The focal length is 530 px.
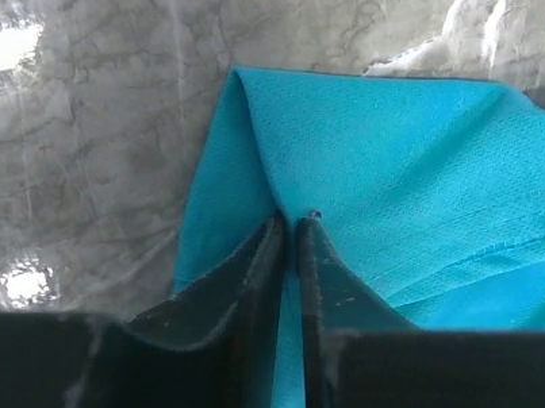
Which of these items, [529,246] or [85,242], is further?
[529,246]

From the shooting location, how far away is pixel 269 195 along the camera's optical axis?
15.0 centimetres

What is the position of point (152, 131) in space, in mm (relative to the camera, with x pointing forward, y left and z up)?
(136, 30, 19)

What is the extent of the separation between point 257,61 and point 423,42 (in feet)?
0.166

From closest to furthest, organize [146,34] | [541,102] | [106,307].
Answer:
[146,34], [106,307], [541,102]

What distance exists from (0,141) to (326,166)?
8.2 centimetres

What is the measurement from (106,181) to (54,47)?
34mm

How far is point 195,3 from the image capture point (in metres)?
0.128

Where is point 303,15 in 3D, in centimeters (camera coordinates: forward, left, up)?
(13.7, -0.8, 5.0)

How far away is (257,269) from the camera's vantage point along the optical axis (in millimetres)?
103

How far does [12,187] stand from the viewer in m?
0.131

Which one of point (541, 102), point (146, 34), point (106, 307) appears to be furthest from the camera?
point (541, 102)

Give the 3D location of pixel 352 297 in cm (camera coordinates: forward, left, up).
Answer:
(8.9, -1.3, -1.6)

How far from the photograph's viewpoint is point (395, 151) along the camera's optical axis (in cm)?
15.3

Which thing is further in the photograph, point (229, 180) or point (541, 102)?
point (541, 102)

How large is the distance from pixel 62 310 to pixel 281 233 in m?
0.063

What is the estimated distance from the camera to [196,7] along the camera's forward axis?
12.9 centimetres

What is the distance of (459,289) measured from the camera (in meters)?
0.181

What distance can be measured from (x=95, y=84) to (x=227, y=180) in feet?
0.135

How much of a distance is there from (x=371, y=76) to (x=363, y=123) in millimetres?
14

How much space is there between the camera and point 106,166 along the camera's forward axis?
13.6cm

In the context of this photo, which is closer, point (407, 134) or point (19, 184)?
point (19, 184)

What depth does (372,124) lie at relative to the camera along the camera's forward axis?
0.149 metres
